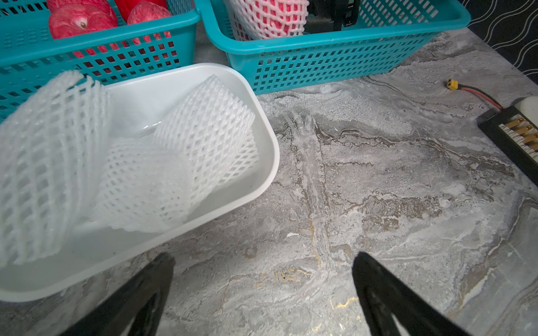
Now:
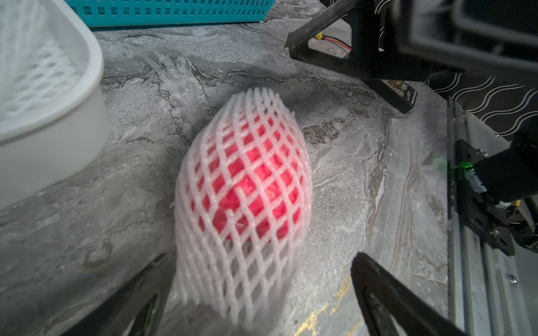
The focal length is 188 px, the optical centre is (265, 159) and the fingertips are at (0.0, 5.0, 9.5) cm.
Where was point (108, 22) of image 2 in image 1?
[269, 89]
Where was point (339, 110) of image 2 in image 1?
[451, 184]
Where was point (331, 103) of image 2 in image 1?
[443, 174]
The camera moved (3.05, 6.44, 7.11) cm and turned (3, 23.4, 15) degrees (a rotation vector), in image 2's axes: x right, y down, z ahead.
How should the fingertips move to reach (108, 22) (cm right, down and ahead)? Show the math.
Match in image 1: (269, 89)
Lens distortion: small
With the camera's turn undone = (269, 89) rotated by (-3, -23.4, -15) degrees = (171, 106)
Disparity in y = 106 - 22 = 84 px
Pixels from centre = 106 - 159 = -53 px
Depth = (focal length × move down - pixels from centre × move ahead) / disparity = (188 × 6.44 - (-53) × 7.11) / 84 = (1210.72 - (-376.83)) / 84 = 1587.55 / 84 = 18.9 cm
Right of the camera ≈ -15.9 cm
Down from the camera ≈ -12.9 cm
From the fingertips = (right, down, depth) - fingertips = (-15.9, -12.9, 18.9) - (0.0, 5.0, 9.5) = (-15.9, -17.9, 9.4) cm
If I closed now, would that point be between the fingertips? no
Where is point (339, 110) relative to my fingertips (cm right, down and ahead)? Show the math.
Match in image 1: (451, 184)
Lens distortion: small, but non-square pixels can throw off triangulation
Estimated depth ≈ 28.0 cm
Right of the camera ≈ 11.0 cm
Down from the camera ≈ -6.8 cm
From the fingertips = (right, down, depth) - fingertips = (11.0, -6.8, 28.0) - (0.0, 5.0, 9.5) = (11.0, -11.8, 18.5) cm
If I closed now, would that point be between the fingertips? no
